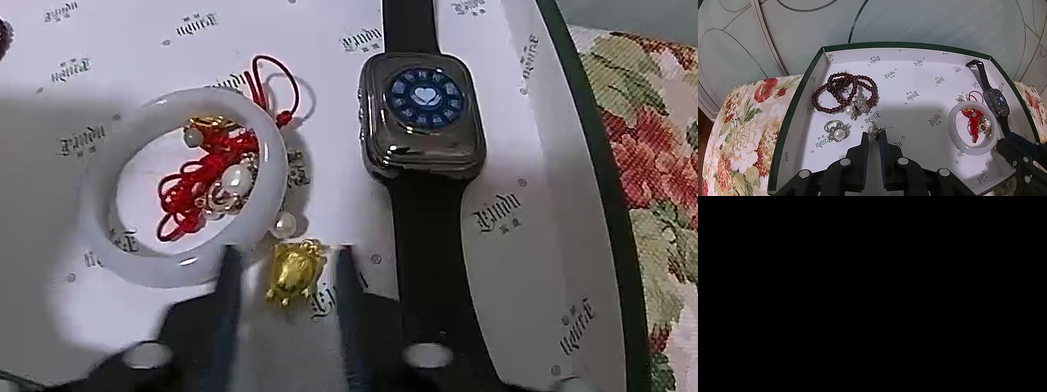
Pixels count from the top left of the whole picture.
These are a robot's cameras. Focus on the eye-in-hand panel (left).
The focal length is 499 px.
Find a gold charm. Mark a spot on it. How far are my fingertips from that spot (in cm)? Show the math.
Where the fingertips would meet: at (293, 276), depth: about 12.9 cm
Gold charm: at (294, 270), depth: about 13.6 cm
Ahead = object depth - fingertip depth = 13.6 - 12.9 = 0.7 cm
Right of the fingertips: about 0.1 cm
Down from the fingertips: about 0.0 cm
Total distance = sqrt(ahead^2 + right^2 + down^2) = sqrt(0.7^2 + 0.1^2 + 0.0^2) = 0.7 cm
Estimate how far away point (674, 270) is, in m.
0.13
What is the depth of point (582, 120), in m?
0.14
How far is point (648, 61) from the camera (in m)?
0.19
